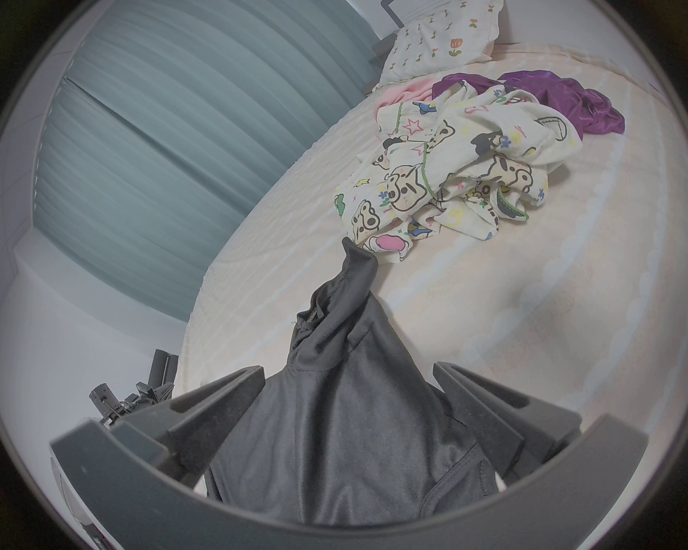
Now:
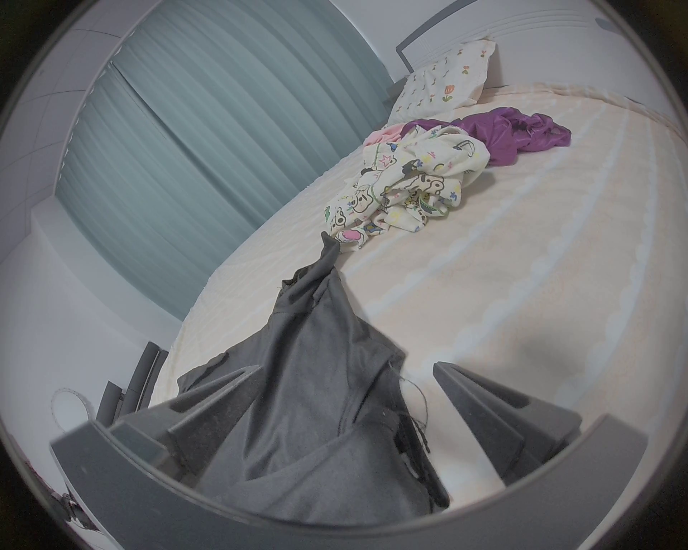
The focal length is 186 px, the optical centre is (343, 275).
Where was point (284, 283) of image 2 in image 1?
[300, 316]
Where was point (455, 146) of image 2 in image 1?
[537, 121]
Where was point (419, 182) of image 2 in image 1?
[500, 170]
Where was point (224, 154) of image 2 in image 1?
[198, 140]
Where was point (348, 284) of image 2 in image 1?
[398, 324]
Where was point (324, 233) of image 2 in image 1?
[346, 240]
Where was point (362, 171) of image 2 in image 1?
[385, 142]
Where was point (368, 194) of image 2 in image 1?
[419, 183]
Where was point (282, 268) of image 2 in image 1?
[287, 276]
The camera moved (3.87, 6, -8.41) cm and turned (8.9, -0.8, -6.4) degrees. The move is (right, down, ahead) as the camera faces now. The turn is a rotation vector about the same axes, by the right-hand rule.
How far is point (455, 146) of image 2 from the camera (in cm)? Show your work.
Same point in image 1: (537, 121)
Lens distortion: too large to triangulate
Depth ≈ 16.9 cm
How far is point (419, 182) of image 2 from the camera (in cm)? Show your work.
Same point in image 1: (500, 170)
Lens distortion: too large to triangulate
Depth ≈ 19.6 cm
